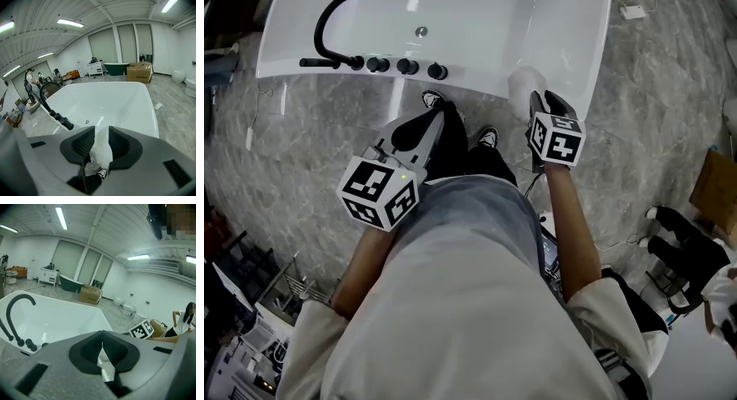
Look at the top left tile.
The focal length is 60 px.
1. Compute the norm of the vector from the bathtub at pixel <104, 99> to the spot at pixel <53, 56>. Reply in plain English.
The direct distance between the bathtub at pixel <104, 99> and the spot at pixel <53, 56> works out to 7.019 m.
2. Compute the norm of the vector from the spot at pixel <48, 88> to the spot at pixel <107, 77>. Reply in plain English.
The direct distance between the spot at pixel <48, 88> and the spot at pixel <107, 77> works out to 2.445 m.
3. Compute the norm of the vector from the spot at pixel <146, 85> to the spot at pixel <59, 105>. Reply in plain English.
The direct distance between the spot at pixel <146, 85> and the spot at pixel <59, 105> works out to 2.381 m.
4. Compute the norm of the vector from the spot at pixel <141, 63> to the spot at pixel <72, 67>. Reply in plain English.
The direct distance between the spot at pixel <141, 63> and the spot at pixel <72, 67> works out to 4.983 m.
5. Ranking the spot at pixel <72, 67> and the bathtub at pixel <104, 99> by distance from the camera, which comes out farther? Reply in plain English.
Of the spot at pixel <72, 67> and the bathtub at pixel <104, 99>, the camera is farther from the spot at pixel <72, 67>.
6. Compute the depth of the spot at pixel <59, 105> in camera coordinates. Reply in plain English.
From the viewpoint of this photo, the spot at pixel <59, 105> is 1.055 m away.
